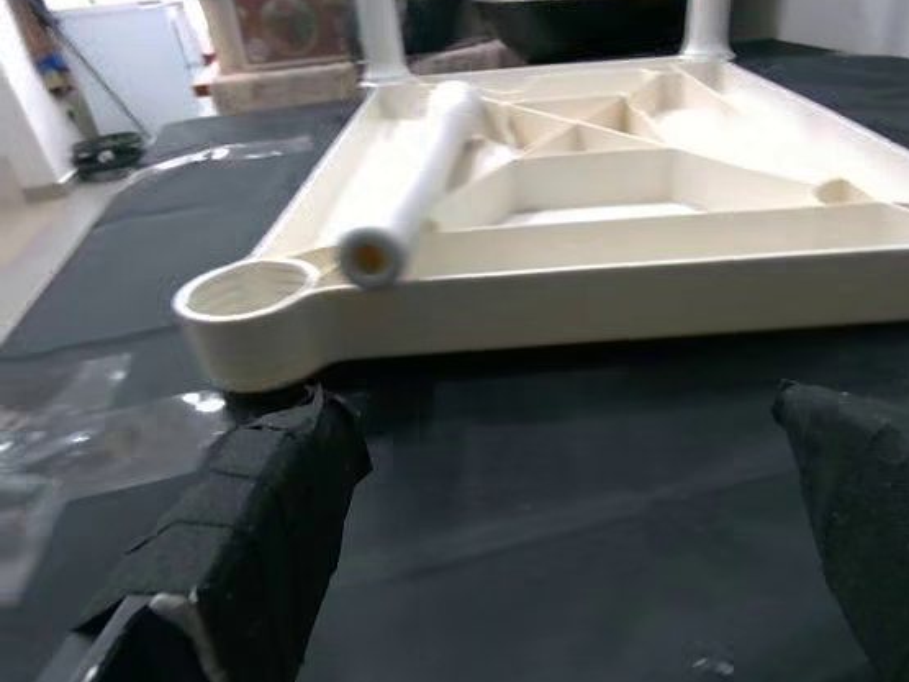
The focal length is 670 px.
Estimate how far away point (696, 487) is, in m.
0.196
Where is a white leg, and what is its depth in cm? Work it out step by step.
Location: (696, 45)
Edge pixels: (688, 9), (729, 9)
Span in the image = 729 − 688 = 41 px
Actual span ≈ 3.8 cm
Distance = focal length × actual span ÷ span in the image = 670 × 3.8 ÷ 41 = 62.1 cm
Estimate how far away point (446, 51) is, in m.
1.165
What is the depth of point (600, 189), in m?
0.381
